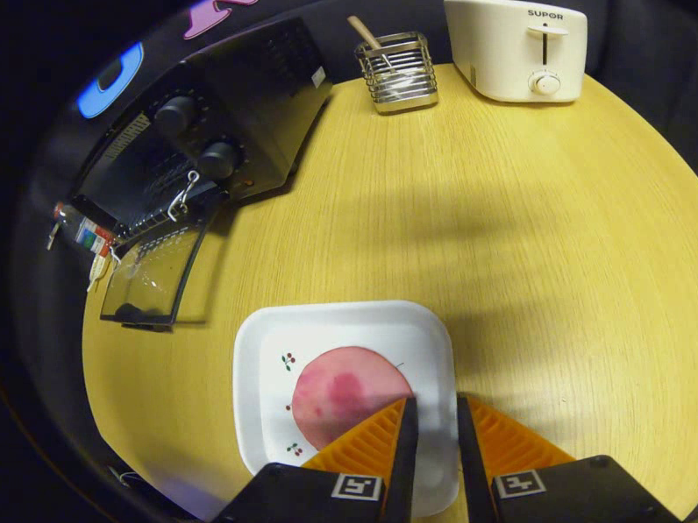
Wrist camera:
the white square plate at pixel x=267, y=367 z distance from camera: 201 millimeters
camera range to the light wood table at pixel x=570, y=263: 148 millimeters
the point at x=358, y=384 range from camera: 166 millimeters
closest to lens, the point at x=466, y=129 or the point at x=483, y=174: The point at x=483, y=174
